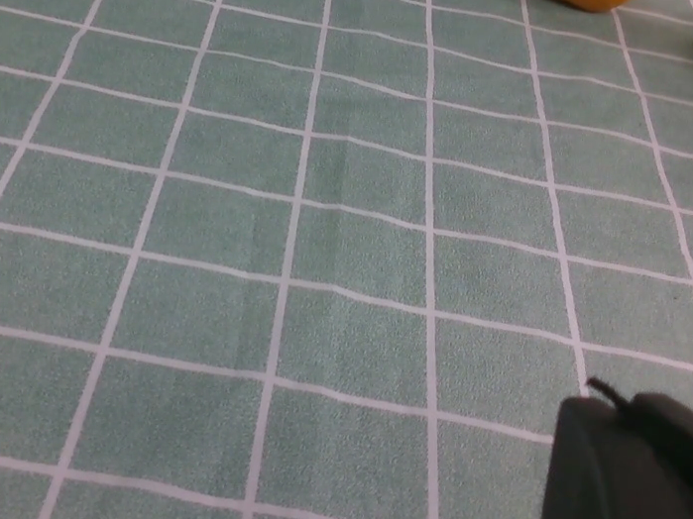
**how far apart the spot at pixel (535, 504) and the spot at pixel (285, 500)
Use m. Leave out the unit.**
0.068

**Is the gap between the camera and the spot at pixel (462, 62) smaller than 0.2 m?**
No

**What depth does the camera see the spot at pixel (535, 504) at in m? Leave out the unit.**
0.245

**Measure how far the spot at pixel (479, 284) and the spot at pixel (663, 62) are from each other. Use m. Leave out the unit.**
0.198

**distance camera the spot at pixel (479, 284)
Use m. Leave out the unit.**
0.298

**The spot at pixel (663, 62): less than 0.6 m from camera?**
Yes

